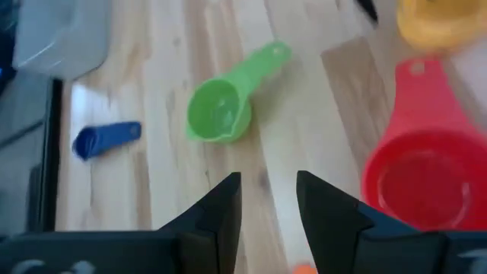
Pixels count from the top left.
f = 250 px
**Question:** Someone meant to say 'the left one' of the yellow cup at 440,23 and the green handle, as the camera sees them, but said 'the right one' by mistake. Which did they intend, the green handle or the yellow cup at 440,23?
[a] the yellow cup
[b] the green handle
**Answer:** [b]

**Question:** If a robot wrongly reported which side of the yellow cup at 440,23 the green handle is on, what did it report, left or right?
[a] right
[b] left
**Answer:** [a]

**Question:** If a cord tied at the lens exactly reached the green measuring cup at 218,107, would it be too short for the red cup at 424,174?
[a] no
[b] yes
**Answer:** [a]

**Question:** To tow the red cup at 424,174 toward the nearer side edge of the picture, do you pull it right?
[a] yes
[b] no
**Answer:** [a]

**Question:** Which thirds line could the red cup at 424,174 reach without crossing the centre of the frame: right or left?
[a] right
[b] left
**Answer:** [a]

